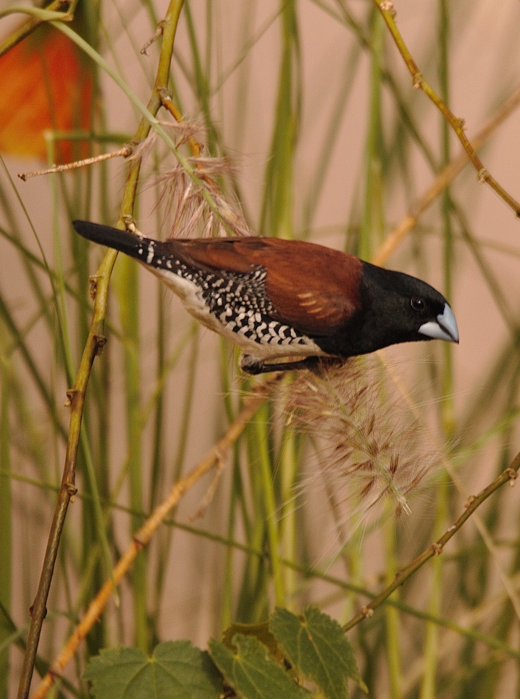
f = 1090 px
For a two-finger grasp, how wide is the perching bird located at [288, 296]?
=> ~3.2 cm
Please tell me the depth of the perching bird located at [288, 296] as seen from the camera.
=> ~26.1 cm
wondering how long the perching bird located at [288, 296] is
=> ~9.5 cm
